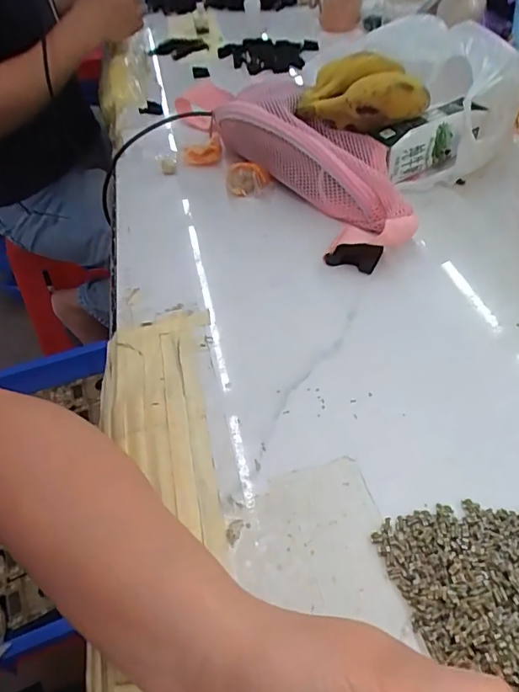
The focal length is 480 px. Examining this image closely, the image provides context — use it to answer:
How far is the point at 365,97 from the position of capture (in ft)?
1.453

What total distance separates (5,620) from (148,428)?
0.353 meters

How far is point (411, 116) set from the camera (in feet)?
1.571

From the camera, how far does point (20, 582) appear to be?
0.524m

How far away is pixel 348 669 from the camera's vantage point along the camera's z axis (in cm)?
14.5

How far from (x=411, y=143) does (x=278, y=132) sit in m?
0.134

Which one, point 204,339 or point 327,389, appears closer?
point 327,389

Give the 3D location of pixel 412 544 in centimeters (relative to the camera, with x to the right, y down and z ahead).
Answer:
(8.1, 10.5, 25.5)

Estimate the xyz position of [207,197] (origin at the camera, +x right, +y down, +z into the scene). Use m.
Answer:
(-0.055, -0.158, 0.514)

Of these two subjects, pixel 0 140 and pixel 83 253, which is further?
pixel 83 253

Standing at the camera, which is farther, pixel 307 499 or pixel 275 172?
pixel 275 172

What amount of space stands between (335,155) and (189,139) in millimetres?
297

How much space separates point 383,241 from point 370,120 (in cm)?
14.4

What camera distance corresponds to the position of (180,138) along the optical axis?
0.656m

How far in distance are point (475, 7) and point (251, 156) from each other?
1.139ft

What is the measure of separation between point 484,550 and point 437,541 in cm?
2.2

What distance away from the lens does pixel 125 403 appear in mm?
329

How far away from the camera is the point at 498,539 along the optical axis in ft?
0.821

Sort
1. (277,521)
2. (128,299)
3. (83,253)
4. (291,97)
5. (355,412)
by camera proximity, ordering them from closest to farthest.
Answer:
(277,521) < (355,412) < (128,299) < (291,97) < (83,253)

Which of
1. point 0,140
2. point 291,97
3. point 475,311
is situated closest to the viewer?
point 475,311

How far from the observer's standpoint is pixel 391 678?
0.470 feet

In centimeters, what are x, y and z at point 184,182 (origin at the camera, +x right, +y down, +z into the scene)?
(-8.2, -18.1, 53.4)

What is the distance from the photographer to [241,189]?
507 millimetres
